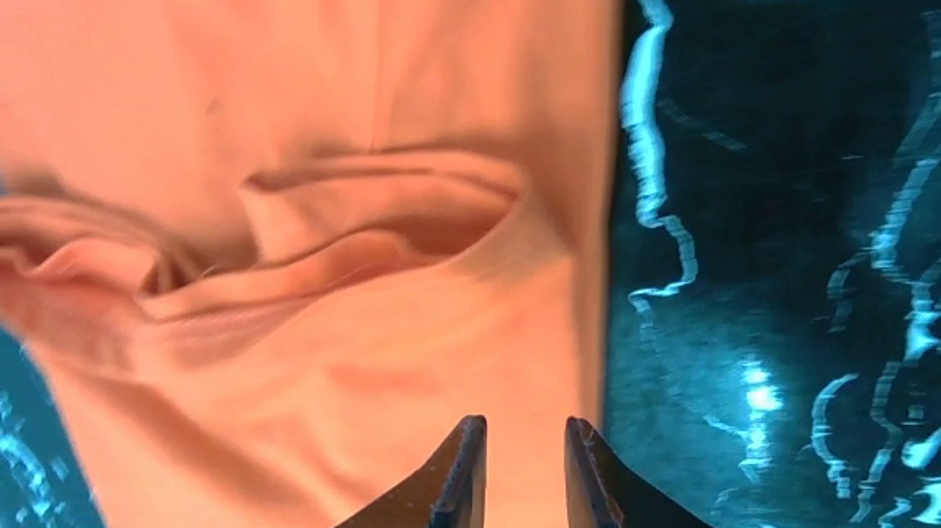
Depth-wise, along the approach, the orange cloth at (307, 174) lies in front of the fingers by 7.0cm.
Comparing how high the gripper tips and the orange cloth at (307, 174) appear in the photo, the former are lower.
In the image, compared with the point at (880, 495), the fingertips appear higher.
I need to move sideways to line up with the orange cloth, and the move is 6.0cm to the left.
